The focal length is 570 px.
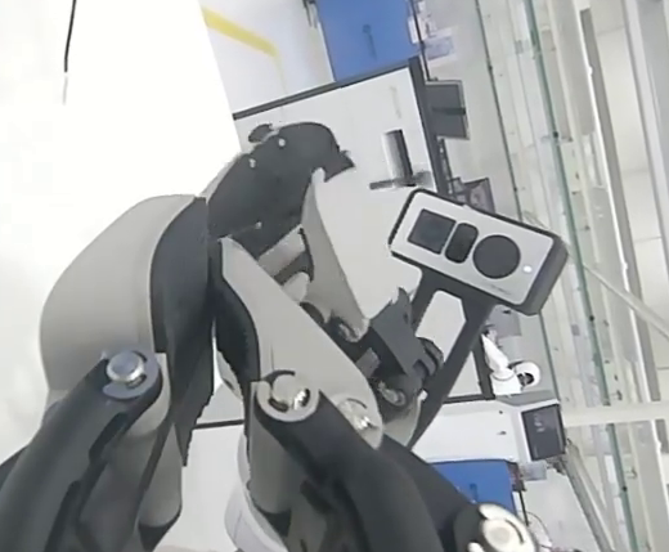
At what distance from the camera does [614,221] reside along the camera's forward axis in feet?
14.727

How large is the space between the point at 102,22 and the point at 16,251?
0.194m

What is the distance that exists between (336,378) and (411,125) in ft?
3.209

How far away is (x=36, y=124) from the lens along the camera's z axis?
0.894ft

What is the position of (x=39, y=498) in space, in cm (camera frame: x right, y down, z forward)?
(-3.8, 2.8, 7.0)

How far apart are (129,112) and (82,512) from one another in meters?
0.346

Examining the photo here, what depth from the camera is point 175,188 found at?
16.56 inches

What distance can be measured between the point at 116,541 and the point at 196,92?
46.1cm

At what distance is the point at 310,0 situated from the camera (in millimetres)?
3032

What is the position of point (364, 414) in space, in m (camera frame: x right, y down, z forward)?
(0.003, 0.021, 0.095)

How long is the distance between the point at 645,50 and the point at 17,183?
435.0cm

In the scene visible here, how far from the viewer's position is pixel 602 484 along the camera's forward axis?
5050 mm

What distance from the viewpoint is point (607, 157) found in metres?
4.341

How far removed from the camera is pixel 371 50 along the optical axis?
3.084m

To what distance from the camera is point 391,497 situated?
8.1cm

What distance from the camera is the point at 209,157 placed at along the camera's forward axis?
1.608ft

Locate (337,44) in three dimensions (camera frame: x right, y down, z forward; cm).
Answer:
(-0.9, -127.2, 307.3)
